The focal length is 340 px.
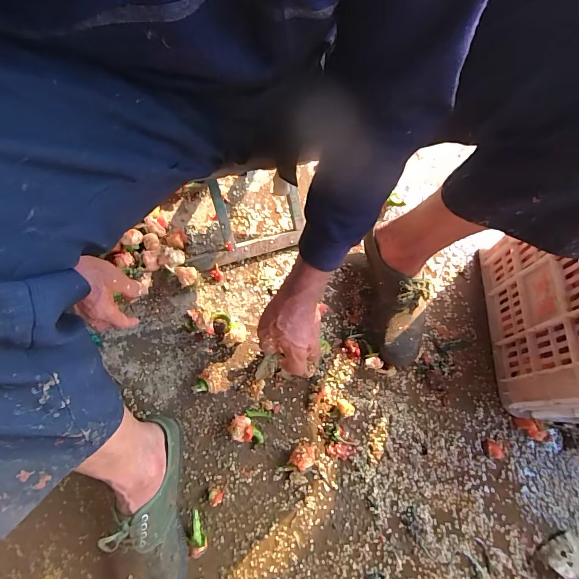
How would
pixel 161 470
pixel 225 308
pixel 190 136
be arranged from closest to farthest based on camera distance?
pixel 190 136 < pixel 161 470 < pixel 225 308

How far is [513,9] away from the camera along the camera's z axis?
0.886 ft

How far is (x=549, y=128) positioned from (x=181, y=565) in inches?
25.02

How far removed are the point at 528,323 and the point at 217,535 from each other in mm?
563

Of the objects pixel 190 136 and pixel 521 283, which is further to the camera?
pixel 521 283

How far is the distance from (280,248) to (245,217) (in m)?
0.10

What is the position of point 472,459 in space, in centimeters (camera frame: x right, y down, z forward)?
(28.7, 26.7, 53.7)

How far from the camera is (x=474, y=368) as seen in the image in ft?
1.95

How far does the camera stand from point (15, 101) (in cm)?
21.1

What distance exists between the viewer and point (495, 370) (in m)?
0.59

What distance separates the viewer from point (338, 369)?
0.59 meters

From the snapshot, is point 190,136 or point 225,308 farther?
point 225,308

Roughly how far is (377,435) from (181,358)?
0.35m

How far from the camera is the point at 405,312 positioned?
57.2cm

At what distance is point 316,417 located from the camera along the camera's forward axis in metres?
0.56

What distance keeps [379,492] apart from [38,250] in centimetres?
53.6

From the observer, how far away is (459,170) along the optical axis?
411mm

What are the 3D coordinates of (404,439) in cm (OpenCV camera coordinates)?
(18.3, 24.1, 54.8)

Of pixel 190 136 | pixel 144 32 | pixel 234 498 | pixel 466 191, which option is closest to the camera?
pixel 144 32

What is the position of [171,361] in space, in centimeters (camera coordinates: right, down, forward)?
(-20.4, 12.5, 59.4)

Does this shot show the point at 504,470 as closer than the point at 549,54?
No

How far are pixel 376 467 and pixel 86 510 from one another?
1.436 ft

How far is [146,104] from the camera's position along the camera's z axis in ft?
0.97
